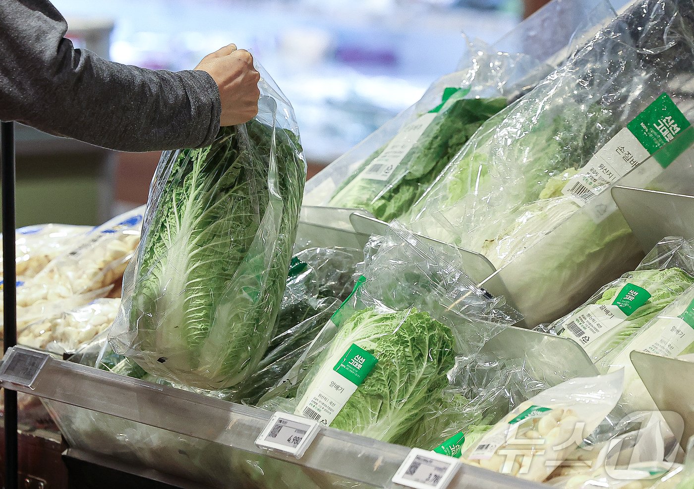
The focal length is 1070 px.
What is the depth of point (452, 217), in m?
1.574
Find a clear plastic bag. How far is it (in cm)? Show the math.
Location: (215, 251)
Edge pixels: (171, 379), (273, 85)
Span in pixels = √((273 - 171)² + (379 - 85)²) = 311 px
Physical span ≈ 38.6 cm
Distance from the camera = focal length × physical span / span in pixels = 1070 × 38.6 / 311 = 132.8 cm
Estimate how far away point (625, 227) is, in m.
1.475
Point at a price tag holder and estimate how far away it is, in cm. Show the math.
Location: (289, 433)
Edge pixels: (256, 438), (318, 431)
Span in pixels = √((318 - 256)² + (438 - 431)²) = 62 px
Physical span ≈ 6.9 cm
Distance from the camera = focal length × physical span / span in pixels = 1070 × 6.9 / 62 = 119.1 cm
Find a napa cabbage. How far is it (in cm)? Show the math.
Location: (392, 374)
Edge pixels: (331, 424), (439, 322)
Span in pixels = √((439 - 331)² + (424 - 322)²) = 149 px
Physical span ≈ 17.5 cm
Distance from the camera = focal length × physical span / span in pixels = 1070 × 17.5 / 149 = 125.7 cm
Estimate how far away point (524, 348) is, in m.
1.343
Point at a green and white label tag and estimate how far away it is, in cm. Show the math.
Location: (627, 148)
Edge pixels: (569, 195), (677, 108)
Span in pixels = √((677 - 569)² + (195 - 108)²) = 139 px
Physical span ≈ 19.2 cm
Distance from the camera = focal length × physical span / span in pixels = 1070 × 19.2 / 139 = 147.8 cm
